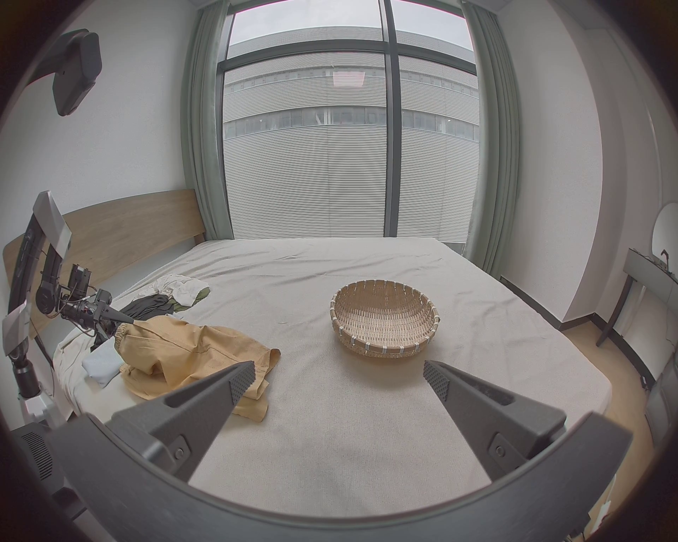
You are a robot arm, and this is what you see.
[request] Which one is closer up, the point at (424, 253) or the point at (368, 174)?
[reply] the point at (424, 253)
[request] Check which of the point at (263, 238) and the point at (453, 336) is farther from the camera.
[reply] The point at (263, 238) is more distant.
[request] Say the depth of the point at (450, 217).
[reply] Somewhere near 133.7 cm.
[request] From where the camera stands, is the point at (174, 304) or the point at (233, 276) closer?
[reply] It's the point at (174, 304).
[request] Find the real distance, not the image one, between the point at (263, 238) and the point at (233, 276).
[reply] Somewhere around 83.0 cm.
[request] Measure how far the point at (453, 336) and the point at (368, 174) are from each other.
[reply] Somewhere around 131.6 cm.
